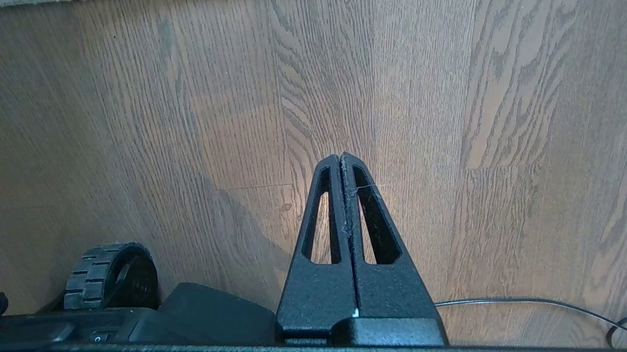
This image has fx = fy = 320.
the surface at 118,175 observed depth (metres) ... 0.474
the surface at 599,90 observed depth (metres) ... 0.417
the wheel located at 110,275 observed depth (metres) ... 0.429
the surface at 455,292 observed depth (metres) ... 0.551
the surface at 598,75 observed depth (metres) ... 0.409
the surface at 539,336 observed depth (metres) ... 0.598
